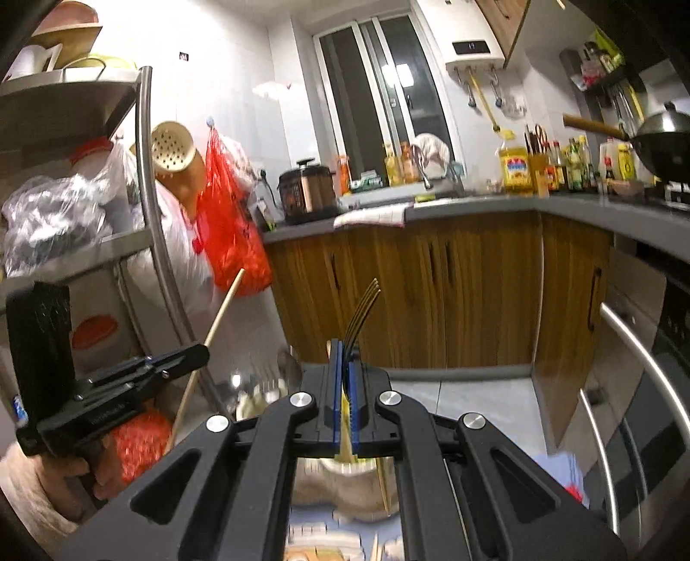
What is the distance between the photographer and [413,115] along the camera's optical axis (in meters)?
1.39

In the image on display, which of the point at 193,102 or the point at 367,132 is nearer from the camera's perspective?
the point at 193,102

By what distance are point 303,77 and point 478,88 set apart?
1031 millimetres

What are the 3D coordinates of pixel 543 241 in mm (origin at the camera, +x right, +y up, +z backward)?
(717, 150, -738)

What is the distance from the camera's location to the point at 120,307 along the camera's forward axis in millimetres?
584

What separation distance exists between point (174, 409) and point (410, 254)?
92.8cm

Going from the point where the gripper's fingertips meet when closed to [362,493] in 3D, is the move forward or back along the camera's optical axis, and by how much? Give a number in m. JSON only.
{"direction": "forward", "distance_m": 0.065}

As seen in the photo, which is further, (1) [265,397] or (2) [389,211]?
(2) [389,211]

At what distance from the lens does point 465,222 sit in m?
0.85

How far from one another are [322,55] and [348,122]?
2.066ft

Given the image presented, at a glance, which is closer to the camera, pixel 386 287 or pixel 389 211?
pixel 389 211

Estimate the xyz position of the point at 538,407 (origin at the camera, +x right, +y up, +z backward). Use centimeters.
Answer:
(78.9, -49.8, -75.9)

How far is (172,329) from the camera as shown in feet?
2.46

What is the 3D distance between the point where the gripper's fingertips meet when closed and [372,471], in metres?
0.15

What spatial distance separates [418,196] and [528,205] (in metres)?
0.66

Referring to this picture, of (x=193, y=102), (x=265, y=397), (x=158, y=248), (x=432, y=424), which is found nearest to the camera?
(x=432, y=424)

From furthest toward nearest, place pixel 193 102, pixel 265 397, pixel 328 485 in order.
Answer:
pixel 193 102 → pixel 265 397 → pixel 328 485

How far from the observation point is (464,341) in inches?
39.21

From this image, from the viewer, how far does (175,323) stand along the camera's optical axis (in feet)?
1.50

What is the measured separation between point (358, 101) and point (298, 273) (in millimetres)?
1235

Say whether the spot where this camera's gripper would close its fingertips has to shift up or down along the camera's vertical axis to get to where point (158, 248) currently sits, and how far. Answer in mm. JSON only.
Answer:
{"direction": "up", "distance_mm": 104}

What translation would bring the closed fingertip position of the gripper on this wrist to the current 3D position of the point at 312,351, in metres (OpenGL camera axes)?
(-0.152, -0.312, -1.202)

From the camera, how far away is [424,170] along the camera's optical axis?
1.14 meters

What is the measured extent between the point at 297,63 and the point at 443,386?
200.8 centimetres

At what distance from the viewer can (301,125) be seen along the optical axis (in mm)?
1372

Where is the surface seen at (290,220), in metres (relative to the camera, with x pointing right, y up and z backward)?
(-0.246, 0.299, -1.235)

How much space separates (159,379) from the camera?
13.6 centimetres
